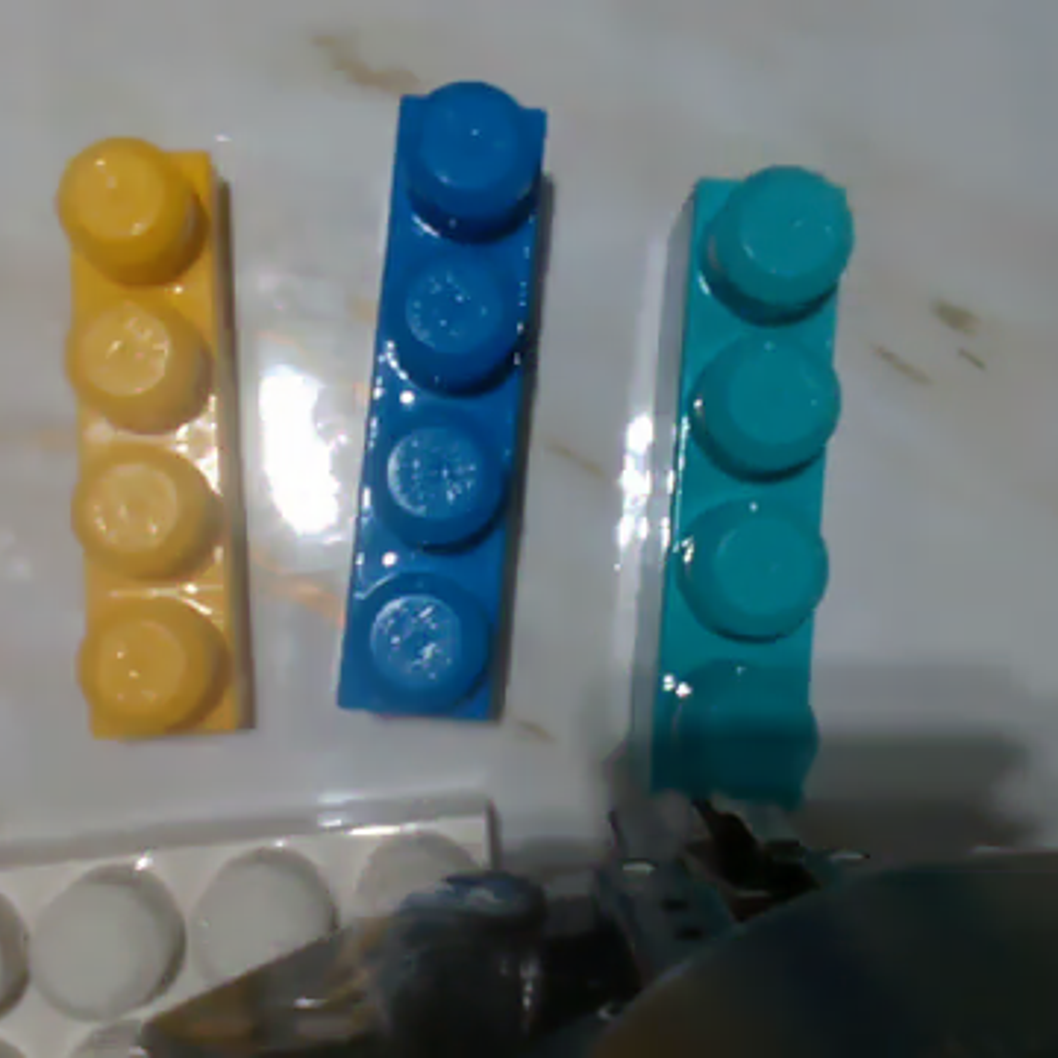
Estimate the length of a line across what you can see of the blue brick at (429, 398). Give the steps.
Actual span ≈ 2.8 cm
Edge pixels: (372, 392), (521, 408)
Span in pixels = √((521 − 372)² + (408 − 392)²) = 150 px
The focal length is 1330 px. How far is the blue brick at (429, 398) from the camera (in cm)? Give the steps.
Depth = focal length × actual span ÷ span in pixels = 1330 × 2.8 ÷ 150 = 24.8 cm
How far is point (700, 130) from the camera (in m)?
0.306
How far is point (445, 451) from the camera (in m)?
0.234
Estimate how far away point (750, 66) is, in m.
0.308
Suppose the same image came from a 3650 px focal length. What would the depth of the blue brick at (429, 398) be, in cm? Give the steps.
Depth = focal length × actual span ÷ span in pixels = 3650 × 2.8 ÷ 150 = 68.1 cm
